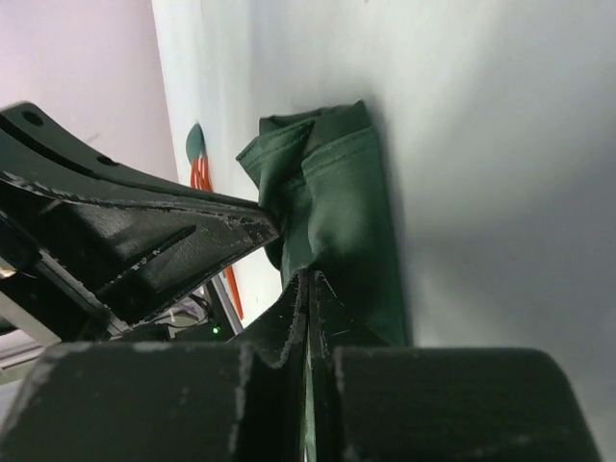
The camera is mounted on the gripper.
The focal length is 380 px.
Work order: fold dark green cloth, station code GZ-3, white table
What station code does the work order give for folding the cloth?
GZ-3
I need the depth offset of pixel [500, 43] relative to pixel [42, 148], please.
-6.2cm
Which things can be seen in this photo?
folded green cloth, black gripper parts, teal-and-orange utensil, white surface
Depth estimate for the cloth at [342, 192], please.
14.2cm
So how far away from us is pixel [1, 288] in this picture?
14.7cm
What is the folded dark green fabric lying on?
It is lying on a white surface.
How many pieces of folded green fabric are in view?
There is one piece of folded green fabric.
